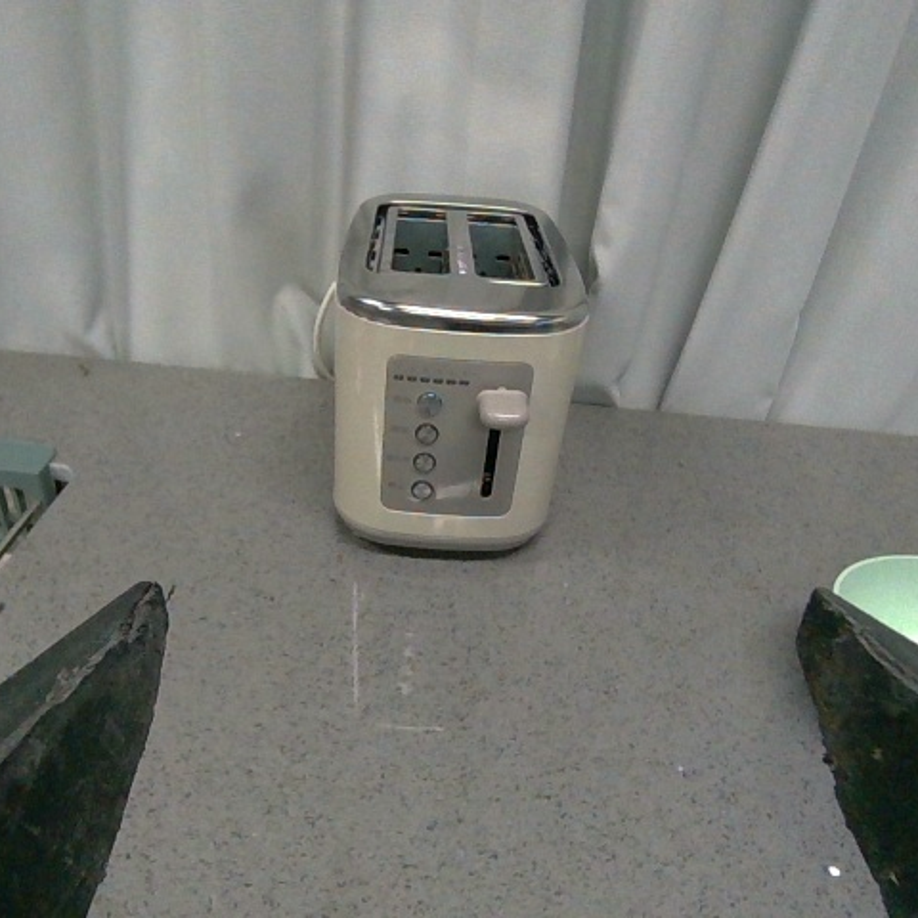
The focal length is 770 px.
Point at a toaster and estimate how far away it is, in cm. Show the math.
Location: (463, 301)
Opposite edges: (335, 367), (571, 379)
Size in pixels = sqrt((571 - 335)**2 + (379 - 367)**2) = 236 px
Real size ~ 14.0 cm
Distance = focal length * real size / size in pixels = 770 * 14.0 / 236 = 45.7 cm
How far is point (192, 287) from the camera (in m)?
0.715
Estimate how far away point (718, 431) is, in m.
0.698
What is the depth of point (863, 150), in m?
0.589
